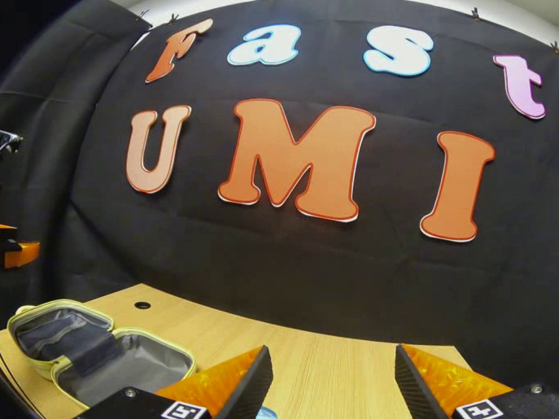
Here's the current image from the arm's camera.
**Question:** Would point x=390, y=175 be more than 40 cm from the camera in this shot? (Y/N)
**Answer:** Y

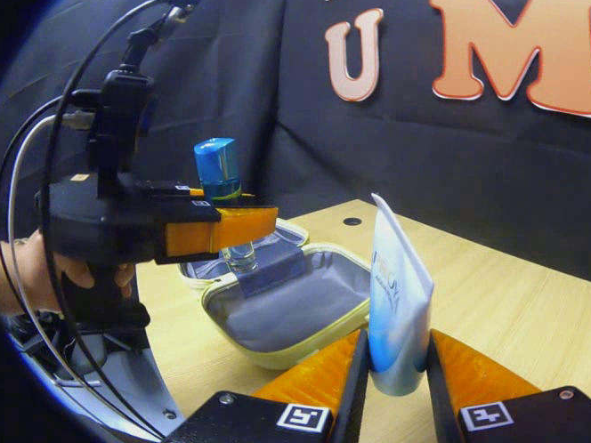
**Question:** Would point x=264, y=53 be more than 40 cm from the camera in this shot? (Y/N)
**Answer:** Y

